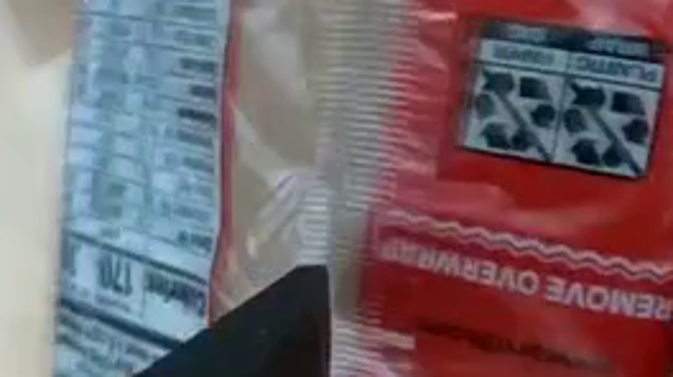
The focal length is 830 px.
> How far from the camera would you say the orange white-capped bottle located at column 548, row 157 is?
no orange white-capped bottle visible
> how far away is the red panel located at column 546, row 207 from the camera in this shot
approx. 9.2 centimeters
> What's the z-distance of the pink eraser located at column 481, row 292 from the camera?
not in frame
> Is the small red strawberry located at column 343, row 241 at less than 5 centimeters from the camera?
not in view
